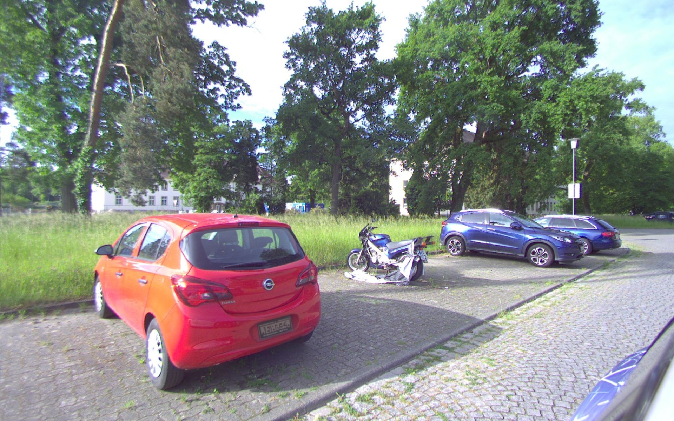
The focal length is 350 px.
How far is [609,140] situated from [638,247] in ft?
156

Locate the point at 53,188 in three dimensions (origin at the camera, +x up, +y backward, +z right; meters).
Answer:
(1.17, -23.35, -18.69)

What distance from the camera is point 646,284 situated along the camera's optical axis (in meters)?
7.31

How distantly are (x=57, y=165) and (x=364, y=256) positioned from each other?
2411 cm

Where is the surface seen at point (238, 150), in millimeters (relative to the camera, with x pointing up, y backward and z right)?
(7975, -51722, -13959)

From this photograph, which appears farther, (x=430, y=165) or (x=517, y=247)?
(x=430, y=165)

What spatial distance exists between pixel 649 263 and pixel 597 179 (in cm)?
5762

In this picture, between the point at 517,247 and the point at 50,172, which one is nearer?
the point at 517,247

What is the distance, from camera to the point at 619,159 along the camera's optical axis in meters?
50.6

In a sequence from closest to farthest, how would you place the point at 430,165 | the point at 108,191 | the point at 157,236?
the point at 157,236, the point at 108,191, the point at 430,165

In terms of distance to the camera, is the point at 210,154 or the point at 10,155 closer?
the point at 10,155

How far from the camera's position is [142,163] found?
774 inches

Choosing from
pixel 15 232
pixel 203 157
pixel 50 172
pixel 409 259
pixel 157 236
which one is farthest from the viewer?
pixel 203 157

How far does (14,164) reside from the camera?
32488 millimetres

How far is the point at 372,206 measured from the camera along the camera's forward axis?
36633 mm

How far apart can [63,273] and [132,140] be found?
15.0m

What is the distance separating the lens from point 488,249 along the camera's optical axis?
11159mm

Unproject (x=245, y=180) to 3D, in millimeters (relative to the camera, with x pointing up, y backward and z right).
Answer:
(3568, -49670, -12404)

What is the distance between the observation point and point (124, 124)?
59.5 feet

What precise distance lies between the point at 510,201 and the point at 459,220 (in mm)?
39750

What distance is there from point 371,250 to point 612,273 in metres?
6.51

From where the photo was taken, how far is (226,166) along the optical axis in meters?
54.2

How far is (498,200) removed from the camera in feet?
154
